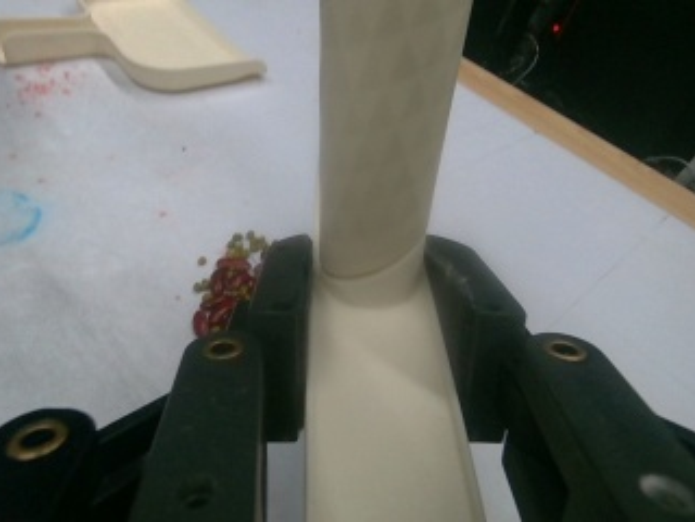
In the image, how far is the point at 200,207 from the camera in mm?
268

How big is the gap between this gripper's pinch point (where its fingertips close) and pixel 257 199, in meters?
0.186

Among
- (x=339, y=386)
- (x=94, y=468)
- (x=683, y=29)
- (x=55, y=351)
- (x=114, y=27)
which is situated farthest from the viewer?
(x=683, y=29)

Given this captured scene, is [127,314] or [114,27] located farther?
[114,27]

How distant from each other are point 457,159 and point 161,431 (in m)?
0.332

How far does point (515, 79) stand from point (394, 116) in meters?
1.949

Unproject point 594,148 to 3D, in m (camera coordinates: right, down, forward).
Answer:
(0.228, -0.104, 0.446)

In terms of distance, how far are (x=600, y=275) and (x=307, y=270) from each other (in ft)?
0.861

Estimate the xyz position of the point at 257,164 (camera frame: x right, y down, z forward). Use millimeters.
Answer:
(-59, -63, 307)

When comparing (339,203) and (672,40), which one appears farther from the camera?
(672,40)

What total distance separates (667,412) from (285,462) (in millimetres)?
190

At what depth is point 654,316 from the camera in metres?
0.283

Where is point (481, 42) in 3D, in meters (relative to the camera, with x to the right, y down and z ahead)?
(0.464, -0.763, 1.662)

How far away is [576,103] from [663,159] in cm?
36.2

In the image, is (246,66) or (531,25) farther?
(531,25)

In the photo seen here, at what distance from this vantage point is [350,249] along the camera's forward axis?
90 millimetres

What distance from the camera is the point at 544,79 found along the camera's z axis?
70.64 inches

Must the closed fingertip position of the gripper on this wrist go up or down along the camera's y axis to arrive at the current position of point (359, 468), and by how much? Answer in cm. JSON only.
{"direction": "down", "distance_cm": 2.5}

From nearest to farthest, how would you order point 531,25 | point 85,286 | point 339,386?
1. point 339,386
2. point 85,286
3. point 531,25

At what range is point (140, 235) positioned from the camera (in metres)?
0.245

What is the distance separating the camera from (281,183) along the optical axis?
0.298 metres

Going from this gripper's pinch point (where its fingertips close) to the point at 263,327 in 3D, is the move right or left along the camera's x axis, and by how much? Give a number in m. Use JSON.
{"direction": "left", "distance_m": 0.018}

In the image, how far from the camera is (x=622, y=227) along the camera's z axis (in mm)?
339

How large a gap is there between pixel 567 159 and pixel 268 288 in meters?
0.370

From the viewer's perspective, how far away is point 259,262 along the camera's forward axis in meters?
0.249

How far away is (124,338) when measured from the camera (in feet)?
0.668

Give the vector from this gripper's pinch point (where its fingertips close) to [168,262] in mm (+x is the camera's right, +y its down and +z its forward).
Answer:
(-96, -6, 125)
